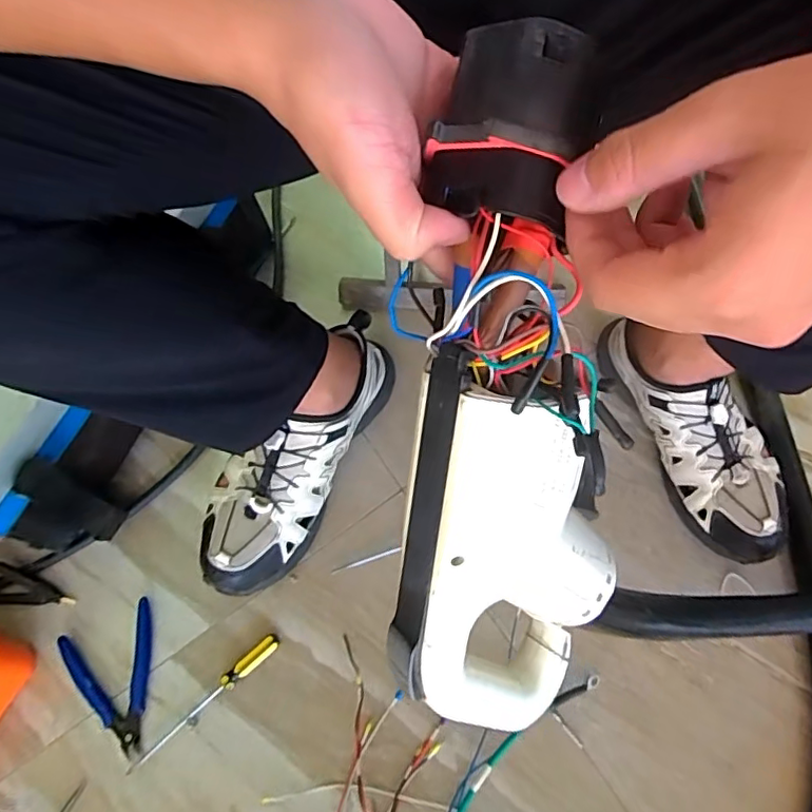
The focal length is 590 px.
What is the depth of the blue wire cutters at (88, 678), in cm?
51.9
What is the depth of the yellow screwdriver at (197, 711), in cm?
51.6
